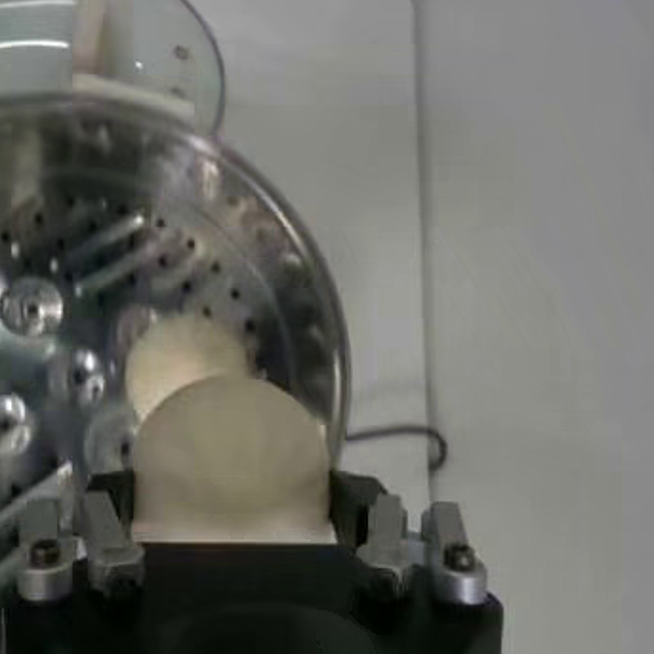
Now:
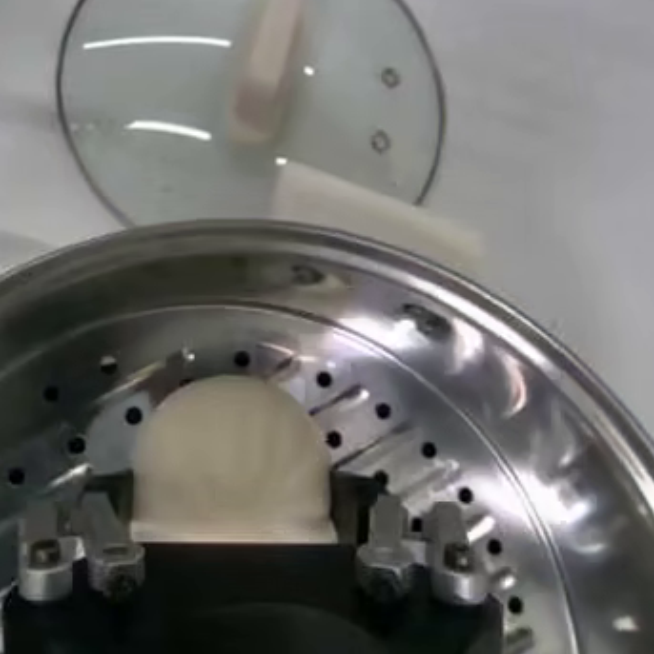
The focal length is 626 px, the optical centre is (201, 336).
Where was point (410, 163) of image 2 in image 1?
[202, 109]
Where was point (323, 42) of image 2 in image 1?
[131, 32]
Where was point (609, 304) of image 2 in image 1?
[352, 195]
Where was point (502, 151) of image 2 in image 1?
[268, 98]
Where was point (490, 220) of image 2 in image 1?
[264, 145]
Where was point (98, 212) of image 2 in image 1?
out of view
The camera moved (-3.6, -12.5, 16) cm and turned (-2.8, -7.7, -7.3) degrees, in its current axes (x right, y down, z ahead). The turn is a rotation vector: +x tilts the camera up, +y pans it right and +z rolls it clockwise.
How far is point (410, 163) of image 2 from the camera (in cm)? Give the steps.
Match in image 1: (202, 109)
Lens distortion: small
Corrected for the turn = (202, 109) rotated by (2.8, 7.7, 7.3) degrees = (319, 78)
Shift in x = 319 - 410 = -91 px
Pixels from centre = 319 - 201 = 118 px
Depth = (focal length * move right - pixels from centre * move ahead) / shift = (626 * (-3.6) - 118 * 16) / (-91) = (-2253.6 - 1888) / (-91) = -4141.6 / (-91) = 45.5 cm
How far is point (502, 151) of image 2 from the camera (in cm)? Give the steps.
Match in image 1: (268, 98)
Lens distortion: small
Corrected for the turn = (268, 98) rotated by (2.8, 7.7, 7.3) degrees = (390, 72)
Shift in x = 390 - 502 = -112 px
Pixels from centre = 390 - 201 = 189 px
Depth = (focal length * move right - pixels from centre * move ahead) / shift = (626 * (-3.6) - 189 * 16) / (-112) = (-2253.6 - 3024) / (-112) = -5277.6 / (-112) = 47.1 cm
